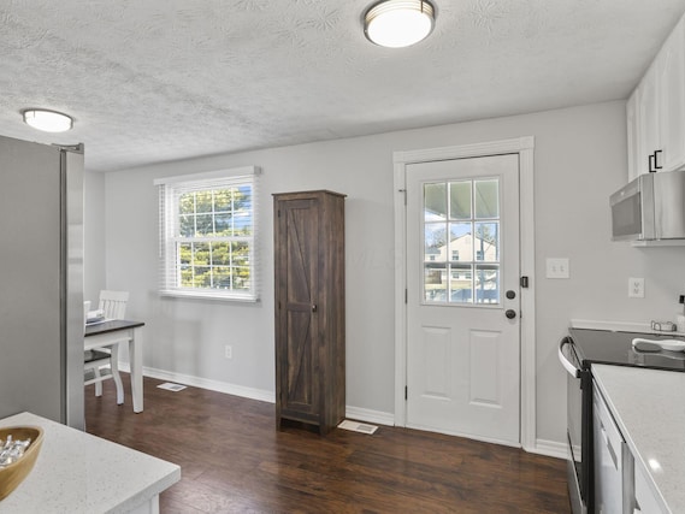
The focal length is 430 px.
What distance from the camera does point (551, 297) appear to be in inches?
116

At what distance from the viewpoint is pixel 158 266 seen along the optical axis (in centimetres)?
461

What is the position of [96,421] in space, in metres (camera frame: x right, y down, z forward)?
(-1.96, 1.31, 3.39)

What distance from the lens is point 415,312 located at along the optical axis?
3334mm

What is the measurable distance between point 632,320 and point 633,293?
0.56 feet

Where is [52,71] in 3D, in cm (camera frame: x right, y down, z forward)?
(-150, -96, 218)

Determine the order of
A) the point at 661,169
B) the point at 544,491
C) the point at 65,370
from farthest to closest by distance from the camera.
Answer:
the point at 544,491 > the point at 661,169 > the point at 65,370

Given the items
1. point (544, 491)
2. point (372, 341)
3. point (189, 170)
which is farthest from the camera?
point (189, 170)

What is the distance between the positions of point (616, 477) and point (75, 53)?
9.09ft

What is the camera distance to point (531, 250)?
2.98 meters

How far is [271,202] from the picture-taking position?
12.9 feet

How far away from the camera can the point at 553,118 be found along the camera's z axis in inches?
115

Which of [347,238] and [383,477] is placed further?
[347,238]

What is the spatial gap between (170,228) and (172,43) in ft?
9.61

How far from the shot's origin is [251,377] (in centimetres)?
405

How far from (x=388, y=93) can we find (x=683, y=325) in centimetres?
211

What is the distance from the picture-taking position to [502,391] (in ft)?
10.1

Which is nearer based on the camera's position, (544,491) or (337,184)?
(544,491)

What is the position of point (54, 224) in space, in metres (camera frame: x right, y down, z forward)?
(-0.98, -0.11, 1.44)

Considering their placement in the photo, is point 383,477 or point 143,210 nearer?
point 383,477

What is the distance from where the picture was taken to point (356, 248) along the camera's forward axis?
139 inches

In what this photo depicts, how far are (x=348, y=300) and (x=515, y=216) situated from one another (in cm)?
141

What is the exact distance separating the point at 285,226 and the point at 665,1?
247 centimetres
